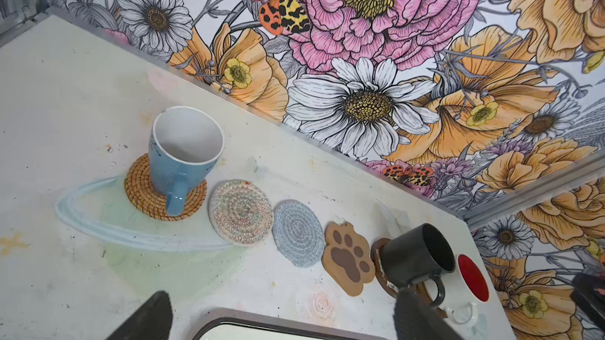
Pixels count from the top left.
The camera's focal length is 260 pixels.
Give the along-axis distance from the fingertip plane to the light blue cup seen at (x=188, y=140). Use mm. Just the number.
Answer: 268
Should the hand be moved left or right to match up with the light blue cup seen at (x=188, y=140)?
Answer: left
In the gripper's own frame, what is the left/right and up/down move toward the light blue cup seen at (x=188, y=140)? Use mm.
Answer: 128 to the left / 51 down
